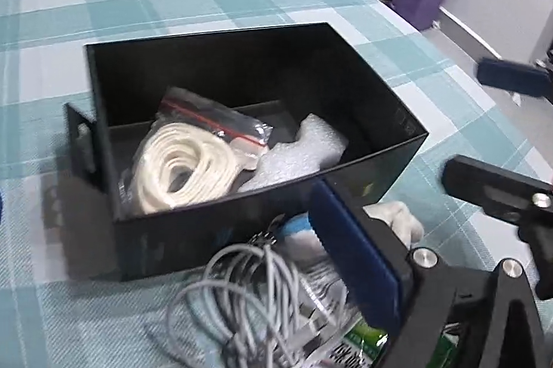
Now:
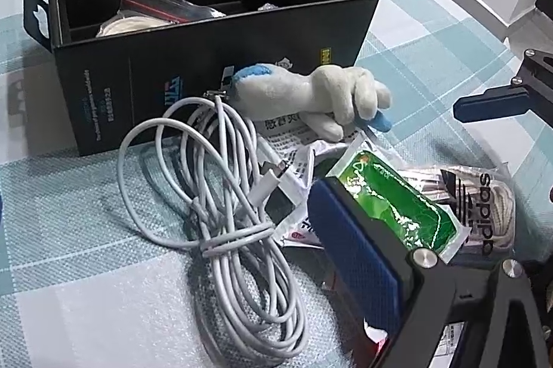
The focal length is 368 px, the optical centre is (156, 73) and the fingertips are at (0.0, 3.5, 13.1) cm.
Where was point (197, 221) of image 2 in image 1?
[235, 352]
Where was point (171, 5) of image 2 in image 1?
[214, 112]
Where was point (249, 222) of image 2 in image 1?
[285, 363]
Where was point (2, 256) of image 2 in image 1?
out of view
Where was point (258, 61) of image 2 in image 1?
[306, 206]
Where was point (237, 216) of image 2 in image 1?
[275, 357]
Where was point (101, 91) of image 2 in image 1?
[155, 244]
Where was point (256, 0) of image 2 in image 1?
[299, 106]
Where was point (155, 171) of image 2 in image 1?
[197, 302]
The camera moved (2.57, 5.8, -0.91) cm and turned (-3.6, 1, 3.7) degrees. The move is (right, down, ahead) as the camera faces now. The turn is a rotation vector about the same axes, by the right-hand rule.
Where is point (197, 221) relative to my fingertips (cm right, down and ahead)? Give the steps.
Match in image 1: (235, 352)
Lens distortion: too large to triangulate
Estimated depth ≈ 16.3 cm
Right of the camera ≈ 1.9 cm
Down from the camera ≈ 7.0 cm
From the fingertips = (right, down, depth) - fingertips = (1.9, 7.0, 16.3) - (0.0, 3.5, 13.1) = (1.9, 3.5, 3.2) cm
If I closed now, would that point be between the fingertips? no
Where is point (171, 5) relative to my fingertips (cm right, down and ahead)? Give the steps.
Match in image 1: (214, 112)
Lens distortion: small
Corrected for the turn = (214, 112) rotated by (3.6, -1, -3.7) degrees = (209, 85)
Disparity in y = 85 - 5 = 80 px
Pixels from centre = 85 - 73 = 12 px
Depth = (focal length · move down - pixels from centre · move ahead) / disparity = (368 · 5.8 - 12 · (-0.91)) / 80 = (2134.4 - (-10.92)) / 80 = 2145.32 / 80 = 26.8 cm
Right of the camera = (x - centre x) · depth / focal length = (171 - 156) · 26.8 / 368 = 1.1 cm
Down from the camera = (y - centre y) · depth / focal length = (5 - 73) · 26.8 / 368 = -5.0 cm
From the fingertips = (right, down, depth) - fingertips = (1.1, -5.0, 26.8) - (0.0, 3.5, 13.1) = (1.1, -8.5, 13.7) cm
If I closed now, would that point be between the fingertips? no
